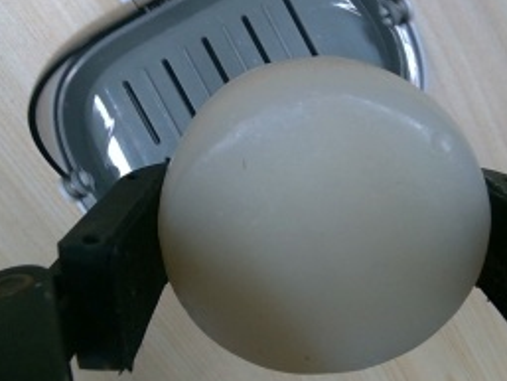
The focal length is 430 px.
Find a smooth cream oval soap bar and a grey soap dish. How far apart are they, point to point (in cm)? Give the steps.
Smooth cream oval soap bar: at (324, 216), depth ≈ 7.6 cm
Grey soap dish: at (156, 97), depth ≈ 18.4 cm
Offset in the image plane ≈ 7.1 cm
Depth offset = 18.4 - 7.6 = 10.8 cm
Total distance = √(offset in the image plane² + depth offset²) = √(7.1² + 10.8²) = 12.9 cm
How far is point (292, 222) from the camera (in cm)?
7.6
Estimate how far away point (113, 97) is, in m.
0.183
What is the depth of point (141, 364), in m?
0.219
